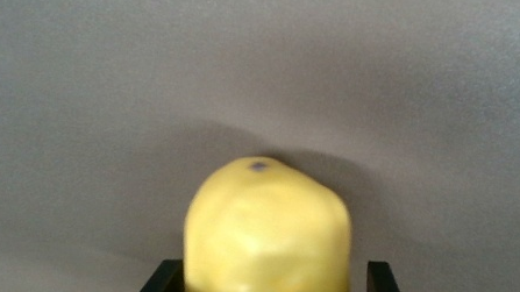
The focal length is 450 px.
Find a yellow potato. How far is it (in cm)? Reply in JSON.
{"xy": [265, 230], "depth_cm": 12.7}
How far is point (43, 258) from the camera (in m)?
0.17
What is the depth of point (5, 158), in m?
0.16
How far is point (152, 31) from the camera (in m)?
0.14
